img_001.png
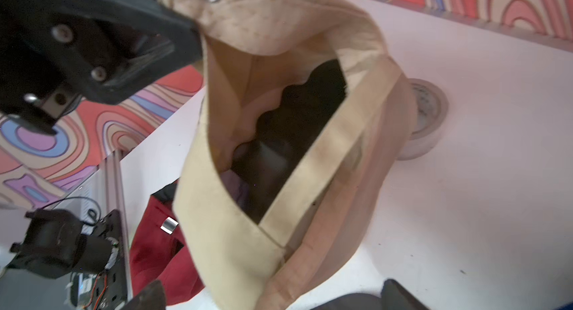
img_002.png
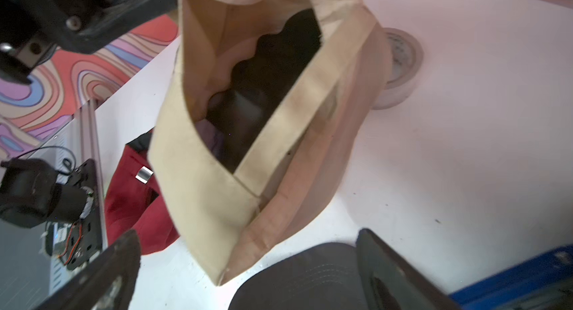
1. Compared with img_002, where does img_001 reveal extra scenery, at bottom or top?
Top
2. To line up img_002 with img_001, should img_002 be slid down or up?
Down
